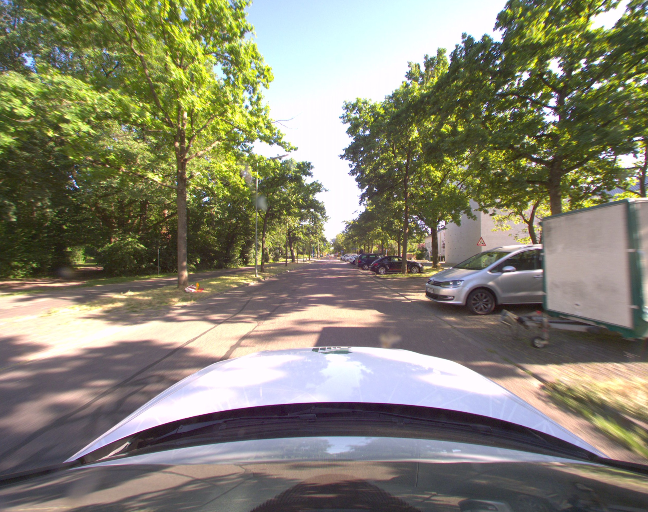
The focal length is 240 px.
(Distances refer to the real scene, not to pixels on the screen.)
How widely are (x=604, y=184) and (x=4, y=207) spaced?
1110 inches

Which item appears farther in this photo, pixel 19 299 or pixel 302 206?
pixel 302 206

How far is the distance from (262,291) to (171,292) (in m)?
3.54

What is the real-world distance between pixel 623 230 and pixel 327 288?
9.21m

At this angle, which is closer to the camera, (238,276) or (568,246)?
(568,246)

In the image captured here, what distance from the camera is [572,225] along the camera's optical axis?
422 centimetres

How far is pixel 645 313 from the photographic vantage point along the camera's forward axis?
11.1 feet

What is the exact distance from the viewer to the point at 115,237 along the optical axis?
1762 centimetres

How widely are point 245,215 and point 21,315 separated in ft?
68.3

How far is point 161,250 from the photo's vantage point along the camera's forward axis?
769 inches

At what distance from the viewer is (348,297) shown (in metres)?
8.88

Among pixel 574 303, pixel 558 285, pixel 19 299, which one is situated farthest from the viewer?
pixel 19 299

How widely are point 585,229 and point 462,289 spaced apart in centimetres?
261

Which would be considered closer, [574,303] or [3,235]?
[574,303]

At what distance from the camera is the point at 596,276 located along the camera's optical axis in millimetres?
3857

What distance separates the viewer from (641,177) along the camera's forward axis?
13.0 metres

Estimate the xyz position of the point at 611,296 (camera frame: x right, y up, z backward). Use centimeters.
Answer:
(425, -63, -364)

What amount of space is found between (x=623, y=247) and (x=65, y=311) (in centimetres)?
1207

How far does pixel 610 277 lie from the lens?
3.65 m

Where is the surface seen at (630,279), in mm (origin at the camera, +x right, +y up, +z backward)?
(4231, -341, -3402)

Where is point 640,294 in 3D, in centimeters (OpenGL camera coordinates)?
(441, -56, -343)

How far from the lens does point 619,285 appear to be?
3537mm

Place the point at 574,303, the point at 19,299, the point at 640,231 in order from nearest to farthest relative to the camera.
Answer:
the point at 640,231, the point at 574,303, the point at 19,299
